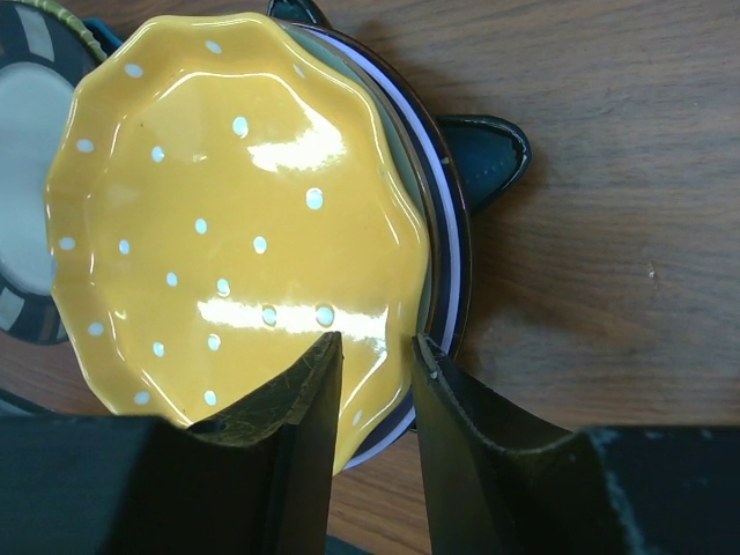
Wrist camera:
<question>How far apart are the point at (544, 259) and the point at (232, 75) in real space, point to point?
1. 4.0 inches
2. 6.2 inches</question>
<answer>2.</answer>
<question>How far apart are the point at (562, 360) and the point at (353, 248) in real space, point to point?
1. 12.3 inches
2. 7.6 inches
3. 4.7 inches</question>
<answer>3.</answer>
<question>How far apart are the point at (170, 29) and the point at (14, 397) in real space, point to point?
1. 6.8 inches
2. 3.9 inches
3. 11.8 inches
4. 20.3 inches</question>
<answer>4.</answer>
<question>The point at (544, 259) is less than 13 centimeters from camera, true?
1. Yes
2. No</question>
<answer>2.</answer>
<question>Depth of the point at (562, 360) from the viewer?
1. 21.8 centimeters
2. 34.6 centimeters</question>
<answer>1.</answer>
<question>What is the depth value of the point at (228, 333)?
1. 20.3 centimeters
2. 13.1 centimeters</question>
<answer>1.</answer>
